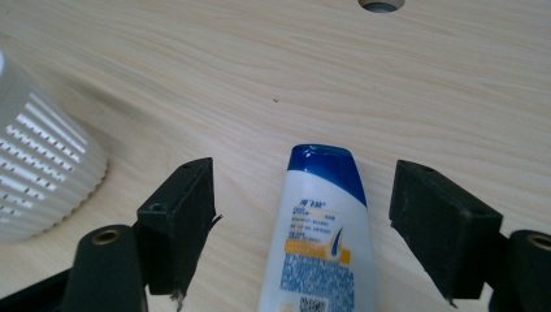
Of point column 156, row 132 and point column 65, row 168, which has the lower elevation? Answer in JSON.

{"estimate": "point column 156, row 132"}

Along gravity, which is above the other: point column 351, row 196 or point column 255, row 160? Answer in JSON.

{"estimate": "point column 351, row 196"}

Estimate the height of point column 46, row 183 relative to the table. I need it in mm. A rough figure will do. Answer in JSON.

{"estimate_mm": 41}

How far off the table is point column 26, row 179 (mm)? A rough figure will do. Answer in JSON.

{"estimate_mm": 53}

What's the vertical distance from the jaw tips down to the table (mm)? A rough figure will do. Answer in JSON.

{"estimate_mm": 87}

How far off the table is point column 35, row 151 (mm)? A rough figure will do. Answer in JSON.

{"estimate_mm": 63}

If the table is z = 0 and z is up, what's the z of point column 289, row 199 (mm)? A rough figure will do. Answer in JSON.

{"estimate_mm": 34}

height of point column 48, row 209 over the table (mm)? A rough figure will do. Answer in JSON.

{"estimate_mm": 23}

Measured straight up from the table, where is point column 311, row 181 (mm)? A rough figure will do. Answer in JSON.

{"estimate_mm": 36}

